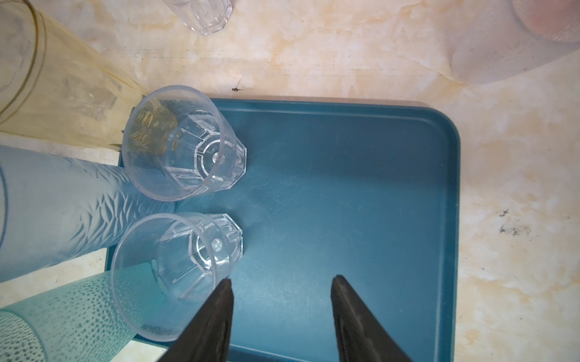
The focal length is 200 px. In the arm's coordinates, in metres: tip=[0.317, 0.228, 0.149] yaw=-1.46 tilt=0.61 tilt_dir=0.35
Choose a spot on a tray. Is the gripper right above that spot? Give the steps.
Tray: pixel (343, 201)
Going straight down, the gripper lands at: (303, 239)
Gap right in the picture ~ 0.045 m
Gap up in the picture ~ 0.039 m
Picture right, in the arm's axes = (cos(yaw), sin(yaw)) = (cos(-1.46), sin(-1.46)) = (0.111, -0.994)
Picture up, in the arm's axes = (-sin(yaw), cos(yaw)) = (0.994, 0.111)
Move = gap right * picture right + gap up * picture up = 0.045 * (0.111, -0.994) + 0.039 * (0.994, 0.111) = (0.044, -0.040) m
Goal = tip + move = (0.317, 0.228) + (0.044, -0.040) = (0.361, 0.188) m
Length of the move = sqrt(0.044**2 + (-0.040)**2) = 0.059 m
Lined up (within 0.02 m)? 0.059 >= 0.02, so no
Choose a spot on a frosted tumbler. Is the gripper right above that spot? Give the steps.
Frosted tumbler: pixel (71, 204)
Going straight down, the gripper lands at: (303, 239)
Gap right in the picture ~ -0.153 m
Gap up in the picture ~ 0.035 m
Picture right, in the arm's axes = (cos(yaw), sin(yaw)) = (cos(-1.46), sin(-1.46)) = (0.111, -0.994)
Picture up, in the arm's axes = (-sin(yaw), cos(yaw)) = (0.994, 0.111)
Move = gap right * picture right + gap up * picture up = -0.153 * (0.111, -0.994) + 0.035 * (0.994, 0.111) = (0.018, 0.156) m
Goal = tip + move = (0.317, 0.228) + (0.018, 0.156) = (0.335, 0.384) m
Length of the move = sqrt(0.018**2 + 0.156**2) = 0.157 m
Lined up (within 0.02 m)? 0.157 >= 0.02, so no
